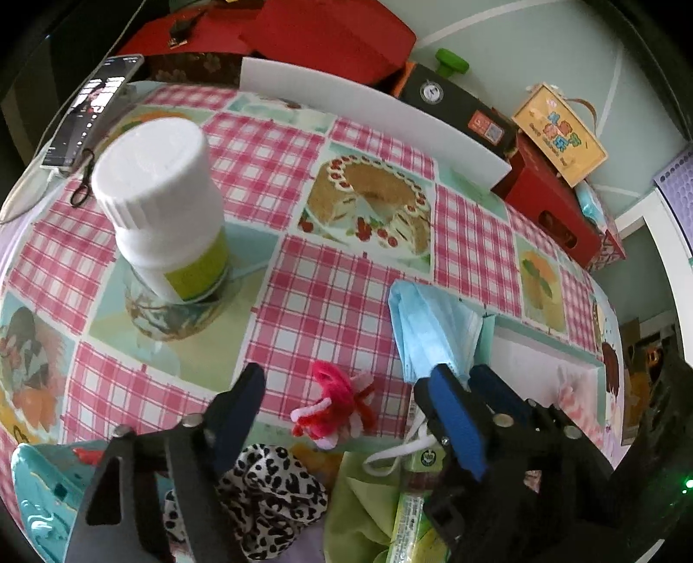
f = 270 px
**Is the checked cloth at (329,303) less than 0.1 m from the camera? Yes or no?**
No.

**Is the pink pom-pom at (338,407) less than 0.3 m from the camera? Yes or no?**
Yes.

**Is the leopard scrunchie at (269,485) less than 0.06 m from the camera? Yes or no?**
No.

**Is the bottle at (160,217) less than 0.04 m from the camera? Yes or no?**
No.

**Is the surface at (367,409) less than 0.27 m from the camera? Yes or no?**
Yes.

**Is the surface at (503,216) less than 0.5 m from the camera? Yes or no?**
Yes.

